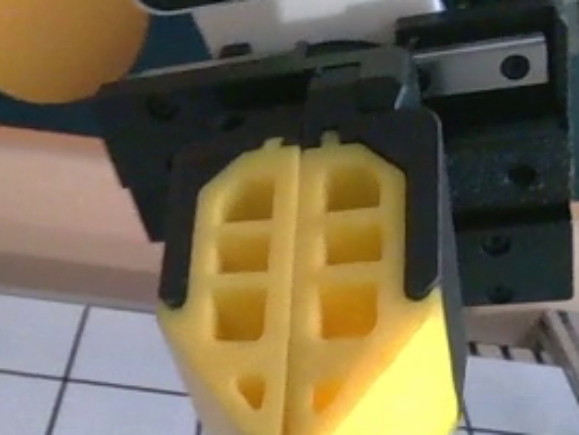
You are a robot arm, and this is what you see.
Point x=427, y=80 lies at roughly 18.6 centimeters from the camera.
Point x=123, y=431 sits 56.6 centimeters from the camera.
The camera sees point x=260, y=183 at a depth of 16.1 centimeters.
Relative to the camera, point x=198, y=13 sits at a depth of 19.1 centimeters.
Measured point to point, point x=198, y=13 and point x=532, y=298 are 10.2 centimeters apart.
